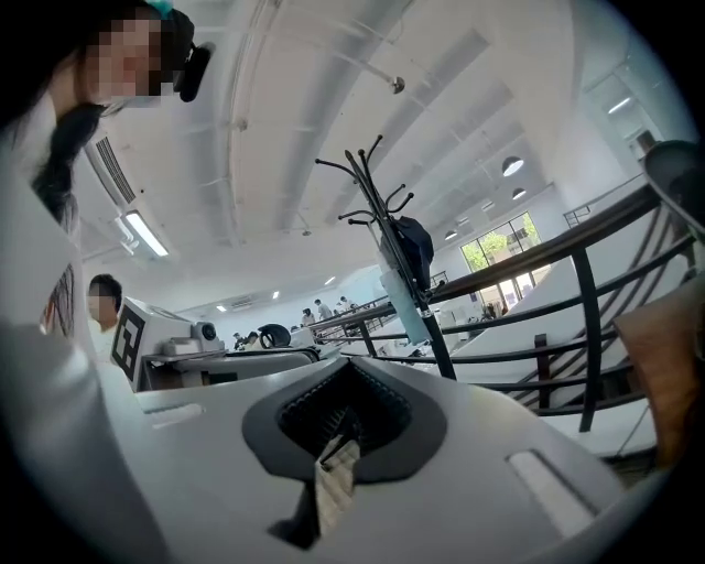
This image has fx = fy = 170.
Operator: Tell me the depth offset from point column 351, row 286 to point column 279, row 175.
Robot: -2.93 metres.
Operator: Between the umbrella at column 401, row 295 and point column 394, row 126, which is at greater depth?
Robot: Point column 394, row 126.
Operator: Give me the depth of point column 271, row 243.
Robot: 3.81 metres.
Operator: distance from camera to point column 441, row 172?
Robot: 3.44 metres.
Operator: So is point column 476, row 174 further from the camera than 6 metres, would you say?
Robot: No.
